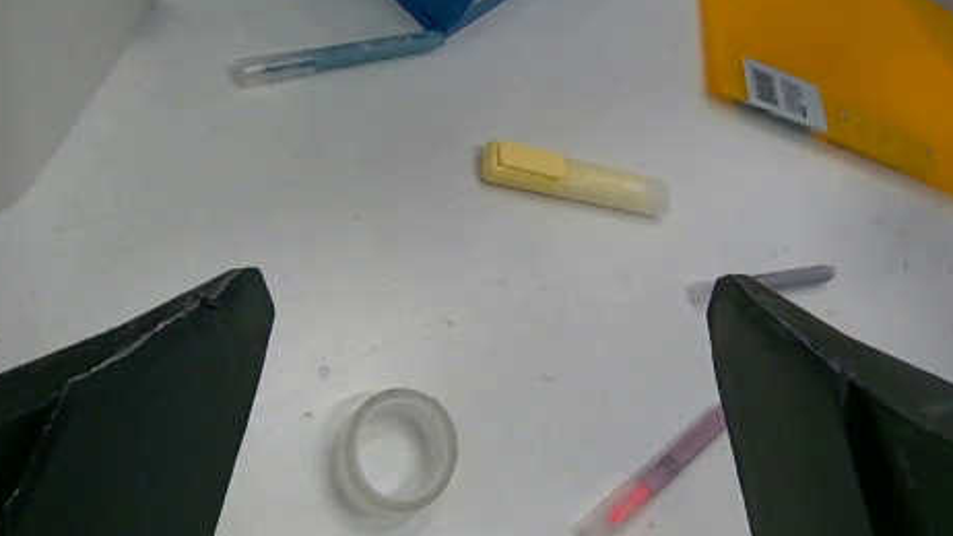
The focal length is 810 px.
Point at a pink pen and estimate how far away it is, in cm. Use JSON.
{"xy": [619, 510], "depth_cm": 38.7}
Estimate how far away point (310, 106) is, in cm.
41.1
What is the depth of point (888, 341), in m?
0.532
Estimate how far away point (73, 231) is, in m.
0.332
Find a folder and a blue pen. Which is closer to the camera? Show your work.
Folder: pixel (822, 42), depth ~ 65.3 cm
Blue pen: pixel (267, 69), depth ~ 40.7 cm
Comparison: 40.7 < 65.3
Answer: blue pen
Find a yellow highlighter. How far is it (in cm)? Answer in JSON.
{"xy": [514, 165], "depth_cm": 43.3}
